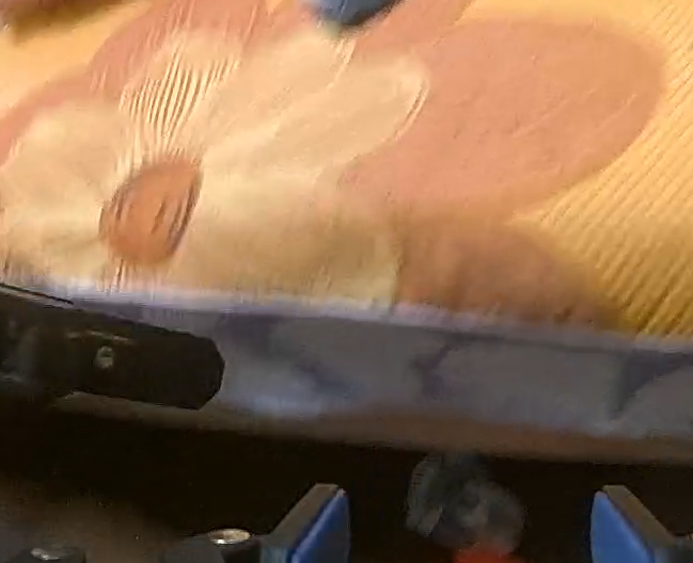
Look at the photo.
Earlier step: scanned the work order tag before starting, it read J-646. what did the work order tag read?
It read J-646

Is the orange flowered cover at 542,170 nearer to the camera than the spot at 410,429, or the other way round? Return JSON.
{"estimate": "orange flowered cover at 542,170"}

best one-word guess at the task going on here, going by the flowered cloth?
Bedmaking

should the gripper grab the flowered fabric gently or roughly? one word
Gently

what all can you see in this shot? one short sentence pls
A flower-patterned fabric, a pale patterned edge below it, a black bracket-like part, a blue object at the top and blue-padded gripper fingers.

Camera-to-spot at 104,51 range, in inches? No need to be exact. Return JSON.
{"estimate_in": 24}

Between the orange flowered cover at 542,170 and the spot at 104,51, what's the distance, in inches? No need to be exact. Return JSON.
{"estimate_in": 16}

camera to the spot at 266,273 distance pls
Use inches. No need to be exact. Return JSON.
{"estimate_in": 17}

